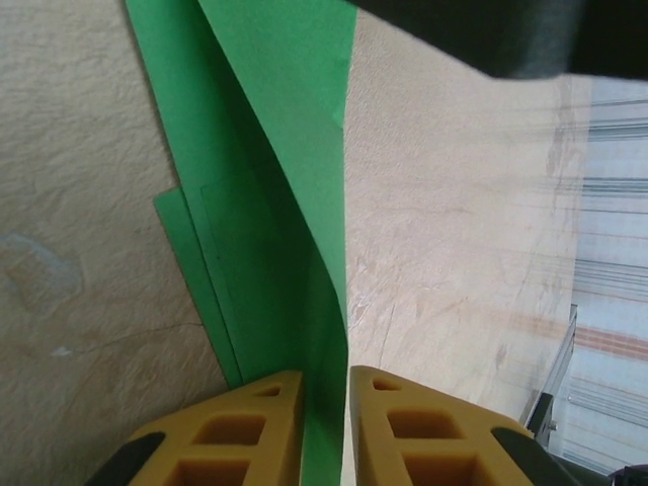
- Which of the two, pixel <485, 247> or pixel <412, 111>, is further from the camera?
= pixel <485, 247>
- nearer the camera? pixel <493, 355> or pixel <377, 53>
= pixel <377, 53>
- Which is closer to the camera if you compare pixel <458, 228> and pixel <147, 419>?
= pixel <147, 419>
